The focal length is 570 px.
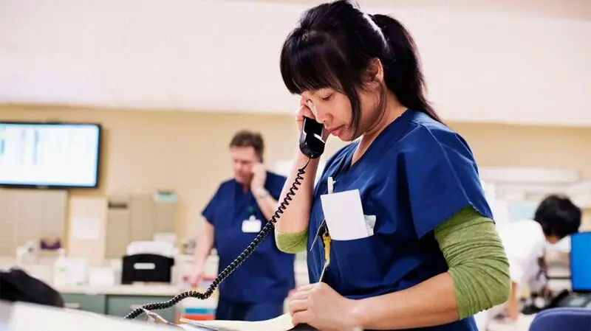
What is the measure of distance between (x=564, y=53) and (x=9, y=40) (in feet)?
11.8

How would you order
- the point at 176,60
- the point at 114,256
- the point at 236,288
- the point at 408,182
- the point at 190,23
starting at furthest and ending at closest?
the point at 114,256 → the point at 176,60 → the point at 190,23 → the point at 236,288 → the point at 408,182

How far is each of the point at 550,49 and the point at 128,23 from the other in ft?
8.59

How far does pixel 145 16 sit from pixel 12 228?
296cm

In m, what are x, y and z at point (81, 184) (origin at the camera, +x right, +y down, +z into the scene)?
(-2.00, 0.18, 5.34)

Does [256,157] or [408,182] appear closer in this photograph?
[408,182]

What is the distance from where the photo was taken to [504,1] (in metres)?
2.72

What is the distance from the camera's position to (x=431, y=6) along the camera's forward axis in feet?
9.10

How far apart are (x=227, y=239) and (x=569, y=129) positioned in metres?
4.46

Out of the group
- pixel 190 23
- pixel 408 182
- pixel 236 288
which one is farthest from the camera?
pixel 190 23

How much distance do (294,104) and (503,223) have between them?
2.31 meters

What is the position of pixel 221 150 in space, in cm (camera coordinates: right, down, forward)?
(-71, -14, 552)

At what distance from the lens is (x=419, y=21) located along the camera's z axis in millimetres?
3154

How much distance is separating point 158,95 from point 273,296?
9.20 feet

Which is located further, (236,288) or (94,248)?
(94,248)

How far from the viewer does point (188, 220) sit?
5.41 m

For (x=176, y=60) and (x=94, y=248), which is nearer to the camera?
(x=176, y=60)

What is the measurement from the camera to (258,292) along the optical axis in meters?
2.72

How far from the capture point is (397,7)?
2.74 meters

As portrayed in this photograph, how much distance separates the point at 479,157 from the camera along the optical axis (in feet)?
19.1

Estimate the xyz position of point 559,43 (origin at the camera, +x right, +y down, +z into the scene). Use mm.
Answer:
(1637, -755, 3545)

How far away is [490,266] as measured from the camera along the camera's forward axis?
2.16 ft

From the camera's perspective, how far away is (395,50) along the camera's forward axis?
828mm
